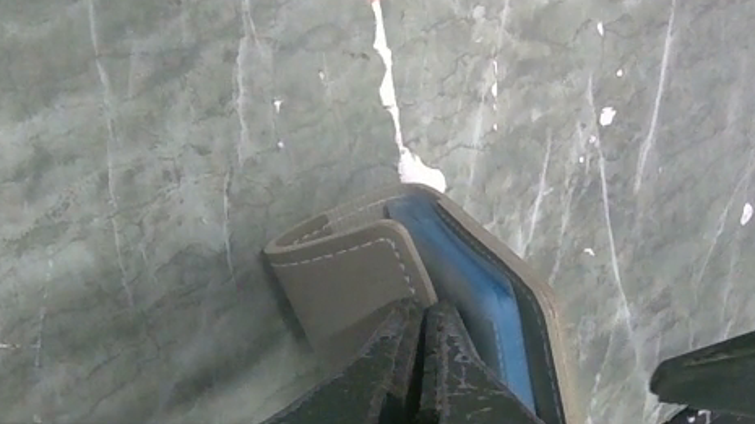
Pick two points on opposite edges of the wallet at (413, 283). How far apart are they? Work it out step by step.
True size ~ 7.2 cm
Edges: (282, 235), (564, 340)
Apparent size = sqrt((564 - 282)**2 + (340 - 235)**2) = 301 px
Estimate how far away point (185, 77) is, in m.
0.15
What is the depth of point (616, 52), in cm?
23.6
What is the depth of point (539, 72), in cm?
21.5
